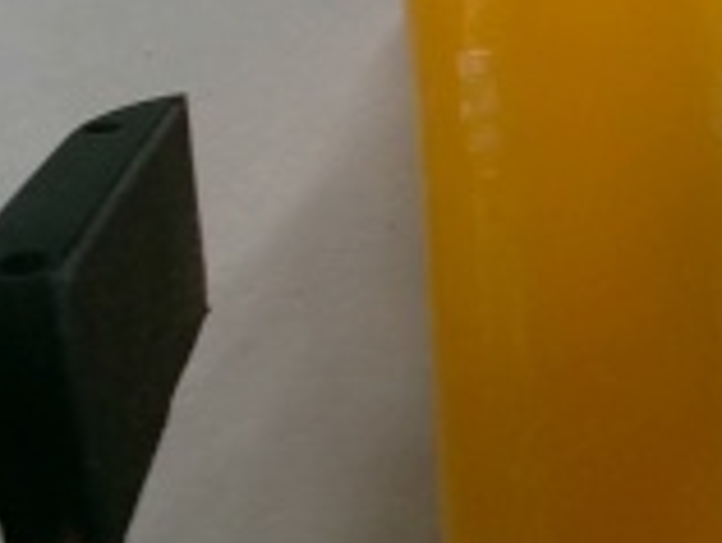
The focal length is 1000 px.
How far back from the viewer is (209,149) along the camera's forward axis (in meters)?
0.147

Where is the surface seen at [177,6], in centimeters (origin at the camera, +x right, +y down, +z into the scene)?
(-2.7, -3.9, 14.7)

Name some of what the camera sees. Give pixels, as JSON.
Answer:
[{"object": "orange block", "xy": [613, 292]}]

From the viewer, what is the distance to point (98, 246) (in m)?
0.083

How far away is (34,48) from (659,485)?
0.111 metres

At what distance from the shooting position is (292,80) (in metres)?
0.146

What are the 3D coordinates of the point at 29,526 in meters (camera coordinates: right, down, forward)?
(-0.026, 0.020, 0.082)

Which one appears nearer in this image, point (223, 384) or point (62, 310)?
point (62, 310)

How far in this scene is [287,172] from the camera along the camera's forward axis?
0.147 metres

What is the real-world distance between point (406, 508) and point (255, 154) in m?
0.056

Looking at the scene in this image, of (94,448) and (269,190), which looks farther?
(269,190)

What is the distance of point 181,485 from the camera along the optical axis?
14.8 centimetres

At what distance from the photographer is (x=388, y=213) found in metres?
0.147

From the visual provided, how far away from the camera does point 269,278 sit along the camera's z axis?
14.7 centimetres

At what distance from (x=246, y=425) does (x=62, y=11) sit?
0.219 ft

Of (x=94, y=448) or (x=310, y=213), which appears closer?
(x=94, y=448)

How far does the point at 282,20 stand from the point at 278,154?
0.065 ft

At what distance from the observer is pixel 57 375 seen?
78 mm
